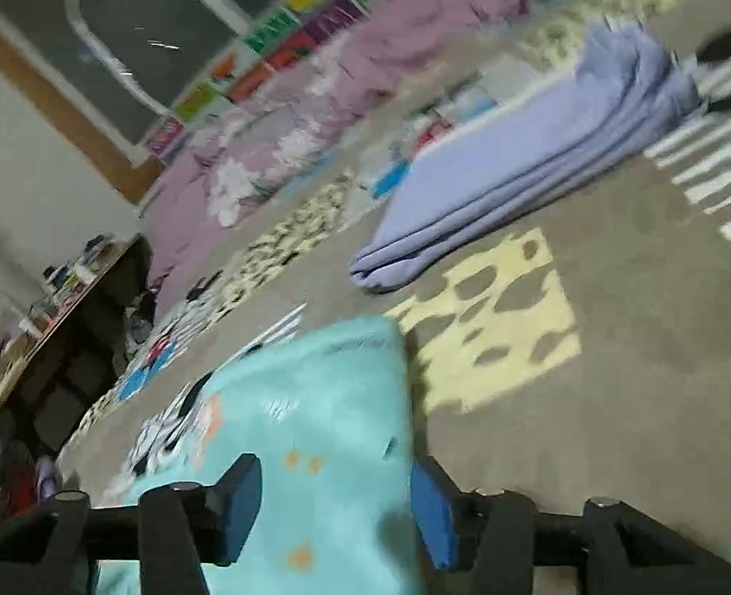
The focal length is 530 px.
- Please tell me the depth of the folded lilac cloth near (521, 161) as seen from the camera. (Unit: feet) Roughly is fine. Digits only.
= 1
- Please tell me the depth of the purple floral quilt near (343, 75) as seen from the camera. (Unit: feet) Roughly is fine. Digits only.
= 4
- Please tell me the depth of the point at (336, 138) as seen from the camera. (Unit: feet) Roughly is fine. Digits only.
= 4
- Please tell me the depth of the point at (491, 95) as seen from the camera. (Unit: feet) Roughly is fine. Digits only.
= 2
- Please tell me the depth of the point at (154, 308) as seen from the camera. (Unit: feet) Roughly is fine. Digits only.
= 6
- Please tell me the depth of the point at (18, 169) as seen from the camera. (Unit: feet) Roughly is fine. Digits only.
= 6
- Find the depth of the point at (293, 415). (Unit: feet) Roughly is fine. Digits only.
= 1
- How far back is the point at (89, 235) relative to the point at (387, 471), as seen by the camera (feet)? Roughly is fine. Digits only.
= 6
